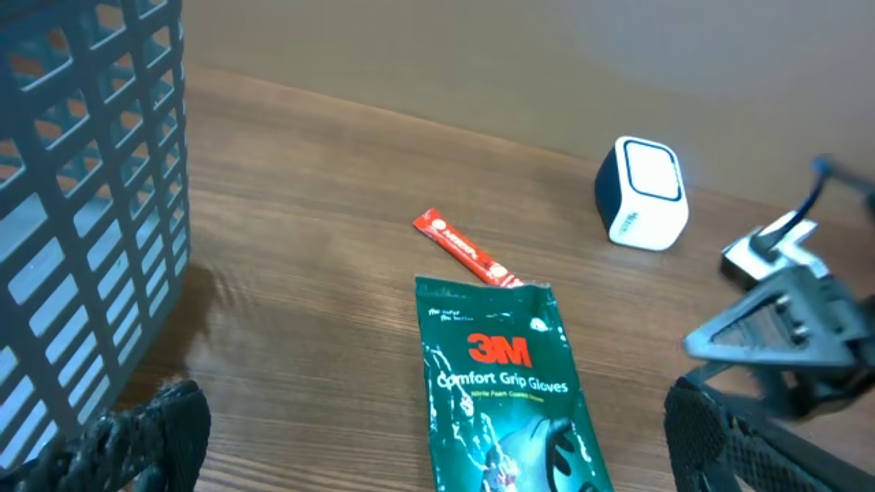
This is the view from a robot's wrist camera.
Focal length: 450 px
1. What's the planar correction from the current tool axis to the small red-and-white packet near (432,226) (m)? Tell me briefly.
It's 0.007 metres to the left and 0.118 metres down.
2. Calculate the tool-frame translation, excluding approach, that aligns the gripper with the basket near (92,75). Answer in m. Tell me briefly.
Move 0.133 metres to the left and 0.057 metres up.
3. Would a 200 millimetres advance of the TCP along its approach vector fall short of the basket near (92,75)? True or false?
False
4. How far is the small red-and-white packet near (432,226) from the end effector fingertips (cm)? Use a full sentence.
From the fingertips, the distance to the small red-and-white packet near (432,226) comes to 38.7 centimetres.
